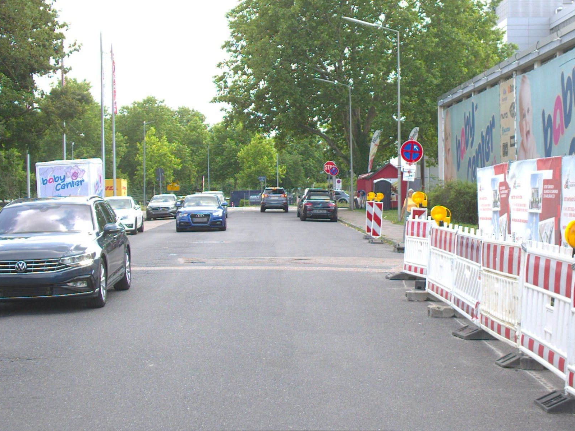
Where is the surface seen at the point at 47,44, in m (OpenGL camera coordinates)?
(-12.57, 8.89, -64.53)

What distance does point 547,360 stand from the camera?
1013cm

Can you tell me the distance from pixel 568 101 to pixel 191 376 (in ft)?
128

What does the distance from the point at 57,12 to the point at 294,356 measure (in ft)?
170

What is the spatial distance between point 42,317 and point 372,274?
29.9 feet

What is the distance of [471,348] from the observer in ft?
40.4

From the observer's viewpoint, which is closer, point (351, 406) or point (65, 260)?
point (351, 406)

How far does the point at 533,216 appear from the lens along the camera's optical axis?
63.7ft

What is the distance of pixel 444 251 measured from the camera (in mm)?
17143

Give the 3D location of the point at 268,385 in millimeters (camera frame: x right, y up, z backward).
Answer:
(-152, -1346, -9798)

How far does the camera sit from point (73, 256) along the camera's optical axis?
15.6 meters

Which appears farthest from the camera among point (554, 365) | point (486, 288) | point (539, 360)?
point (486, 288)

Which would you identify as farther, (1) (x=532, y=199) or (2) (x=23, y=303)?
(1) (x=532, y=199)

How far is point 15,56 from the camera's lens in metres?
75.7

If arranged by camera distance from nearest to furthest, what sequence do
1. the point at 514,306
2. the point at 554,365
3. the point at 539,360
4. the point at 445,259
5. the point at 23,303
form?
1. the point at 554,365
2. the point at 539,360
3. the point at 514,306
4. the point at 23,303
5. the point at 445,259

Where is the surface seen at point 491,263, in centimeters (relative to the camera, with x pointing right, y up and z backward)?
(220, -51, -1328)

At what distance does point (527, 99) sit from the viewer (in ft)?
180

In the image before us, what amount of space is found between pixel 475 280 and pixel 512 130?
45231 mm

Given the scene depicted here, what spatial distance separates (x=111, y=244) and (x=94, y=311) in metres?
1.06

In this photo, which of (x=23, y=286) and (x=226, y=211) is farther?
(x=226, y=211)

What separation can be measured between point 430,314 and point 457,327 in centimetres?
130

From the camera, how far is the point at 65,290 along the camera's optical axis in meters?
15.7

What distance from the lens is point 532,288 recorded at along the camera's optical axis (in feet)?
36.0
